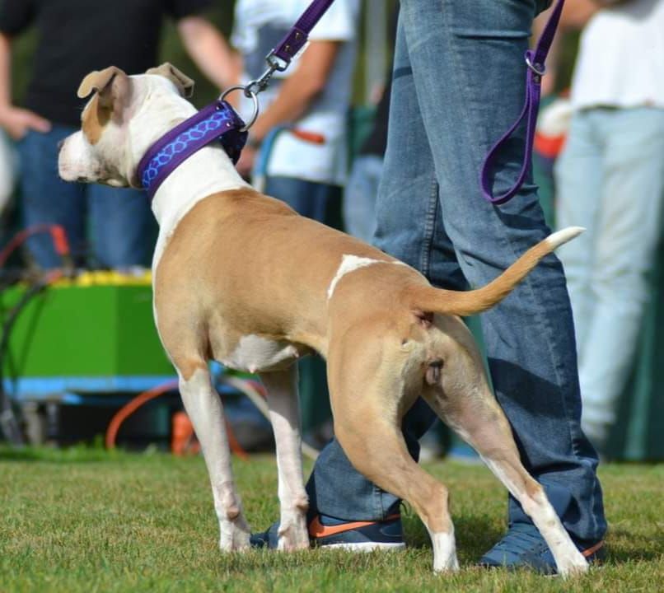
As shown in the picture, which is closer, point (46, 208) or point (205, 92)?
point (46, 208)

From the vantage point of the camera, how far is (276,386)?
8203 mm

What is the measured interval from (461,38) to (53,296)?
8.09m

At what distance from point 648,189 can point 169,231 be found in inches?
231

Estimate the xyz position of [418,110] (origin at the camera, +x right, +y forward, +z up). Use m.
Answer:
(0.25, 7.69, 0.53)

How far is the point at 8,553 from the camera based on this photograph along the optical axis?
7.27 m

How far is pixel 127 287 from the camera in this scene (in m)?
14.4

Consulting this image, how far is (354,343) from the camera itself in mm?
6625

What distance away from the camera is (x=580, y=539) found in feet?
23.4

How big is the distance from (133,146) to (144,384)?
19.9ft

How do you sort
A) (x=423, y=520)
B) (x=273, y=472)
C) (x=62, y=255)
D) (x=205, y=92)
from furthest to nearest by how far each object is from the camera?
(x=205, y=92)
(x=62, y=255)
(x=273, y=472)
(x=423, y=520)

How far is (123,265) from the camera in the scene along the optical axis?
15.1m

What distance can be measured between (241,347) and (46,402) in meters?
7.65

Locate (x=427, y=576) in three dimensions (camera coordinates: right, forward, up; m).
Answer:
(0.24, 6.60, -0.69)

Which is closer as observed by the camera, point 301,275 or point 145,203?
point 301,275

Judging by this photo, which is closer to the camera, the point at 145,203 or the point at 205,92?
the point at 145,203

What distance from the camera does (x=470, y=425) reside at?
688 cm

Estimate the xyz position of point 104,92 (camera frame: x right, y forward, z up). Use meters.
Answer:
(-0.74, 8.74, 0.67)

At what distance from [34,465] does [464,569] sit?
602cm

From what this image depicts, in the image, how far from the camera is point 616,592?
6.32 meters

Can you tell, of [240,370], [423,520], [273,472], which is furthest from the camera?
[273,472]

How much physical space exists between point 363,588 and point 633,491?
4310mm

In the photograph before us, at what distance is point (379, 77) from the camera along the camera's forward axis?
150 feet
